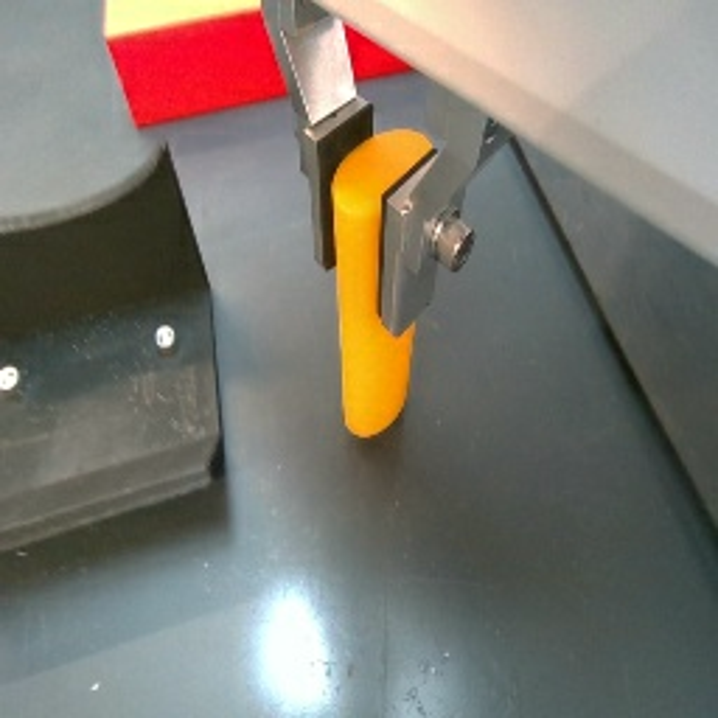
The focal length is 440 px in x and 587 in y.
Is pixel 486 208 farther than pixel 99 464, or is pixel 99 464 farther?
pixel 486 208

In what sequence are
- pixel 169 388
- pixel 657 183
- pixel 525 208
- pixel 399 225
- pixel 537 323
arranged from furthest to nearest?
pixel 525 208, pixel 537 323, pixel 169 388, pixel 399 225, pixel 657 183

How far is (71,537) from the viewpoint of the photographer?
192 mm

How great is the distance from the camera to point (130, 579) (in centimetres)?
18.5

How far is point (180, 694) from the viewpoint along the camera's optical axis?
16.8 cm

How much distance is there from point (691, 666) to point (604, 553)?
40 mm

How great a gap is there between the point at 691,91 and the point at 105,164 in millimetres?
327

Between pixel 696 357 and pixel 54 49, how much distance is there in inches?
18.43

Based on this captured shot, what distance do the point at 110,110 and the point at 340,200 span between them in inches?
10.80

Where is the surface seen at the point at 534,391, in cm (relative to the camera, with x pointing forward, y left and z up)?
(22.3, -9.4, -1.2)

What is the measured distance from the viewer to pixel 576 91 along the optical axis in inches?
2.47

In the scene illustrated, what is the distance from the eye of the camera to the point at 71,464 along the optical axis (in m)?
0.199

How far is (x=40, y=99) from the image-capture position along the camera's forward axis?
0.324m

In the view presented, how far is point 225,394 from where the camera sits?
0.730ft

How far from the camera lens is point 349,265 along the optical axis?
0.475 ft

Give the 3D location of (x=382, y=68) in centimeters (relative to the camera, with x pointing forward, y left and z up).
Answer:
(33.3, -2.4, 16.6)

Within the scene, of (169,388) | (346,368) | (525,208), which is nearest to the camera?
(346,368)

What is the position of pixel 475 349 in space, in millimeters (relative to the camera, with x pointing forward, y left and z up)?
(234, -67, 4)

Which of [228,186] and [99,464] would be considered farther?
[228,186]

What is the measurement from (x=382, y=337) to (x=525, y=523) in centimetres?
9.4

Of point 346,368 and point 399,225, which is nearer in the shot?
point 399,225

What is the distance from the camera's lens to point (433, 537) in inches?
7.60

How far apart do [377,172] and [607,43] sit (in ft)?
0.260
